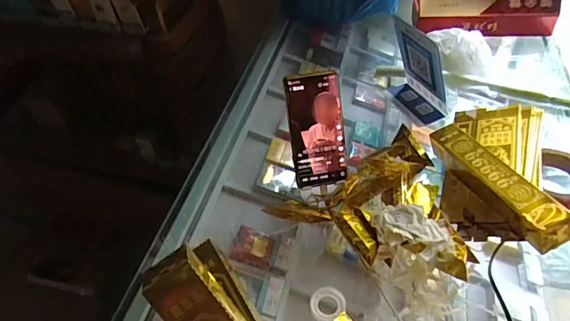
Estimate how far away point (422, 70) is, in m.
0.67
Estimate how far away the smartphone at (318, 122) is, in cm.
56.8
